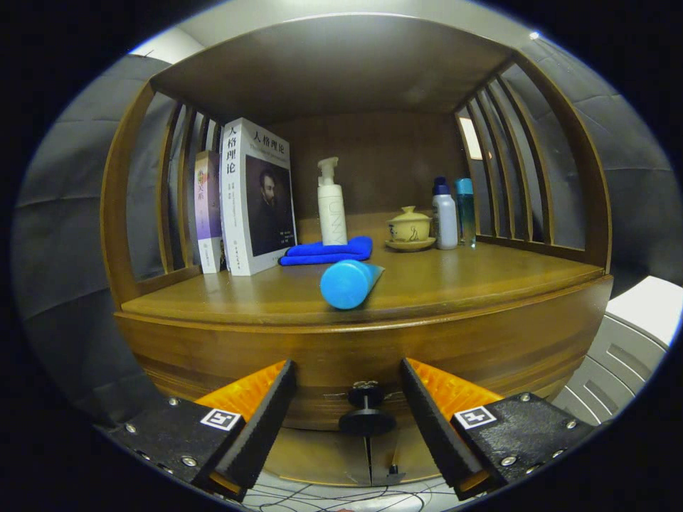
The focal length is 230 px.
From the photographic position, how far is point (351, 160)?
0.470m

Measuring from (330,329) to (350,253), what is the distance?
21.4 cm

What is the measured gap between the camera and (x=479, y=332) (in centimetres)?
13.1

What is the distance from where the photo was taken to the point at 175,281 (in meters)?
0.273

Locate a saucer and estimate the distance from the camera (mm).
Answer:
(410,246), 365 mm

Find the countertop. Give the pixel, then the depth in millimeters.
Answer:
(453, 281), 188 millimeters

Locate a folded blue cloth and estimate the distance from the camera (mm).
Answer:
[329,252], 344 mm

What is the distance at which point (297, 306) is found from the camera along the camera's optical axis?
163mm

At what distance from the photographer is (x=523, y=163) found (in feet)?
0.792

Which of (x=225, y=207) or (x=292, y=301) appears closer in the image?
(x=292, y=301)

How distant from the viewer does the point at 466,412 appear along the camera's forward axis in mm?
60

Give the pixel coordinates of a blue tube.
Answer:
(349, 282)

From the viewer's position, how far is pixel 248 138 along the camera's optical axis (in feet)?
0.943

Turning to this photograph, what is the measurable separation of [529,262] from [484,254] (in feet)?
0.268

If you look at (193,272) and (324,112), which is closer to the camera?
(193,272)

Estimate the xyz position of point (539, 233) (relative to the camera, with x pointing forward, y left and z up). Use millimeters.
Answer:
(247, -289, 42)

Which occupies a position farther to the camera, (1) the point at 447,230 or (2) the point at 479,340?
(1) the point at 447,230

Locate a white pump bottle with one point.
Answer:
(331, 207)

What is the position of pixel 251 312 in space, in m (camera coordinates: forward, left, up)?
(0.156, 0.065, -0.046)

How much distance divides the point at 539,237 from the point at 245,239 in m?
0.418

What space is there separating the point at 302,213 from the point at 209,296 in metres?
0.326

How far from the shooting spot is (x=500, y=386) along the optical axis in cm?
13.4

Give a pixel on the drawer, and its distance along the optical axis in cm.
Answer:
[375,363], 13.5 cm
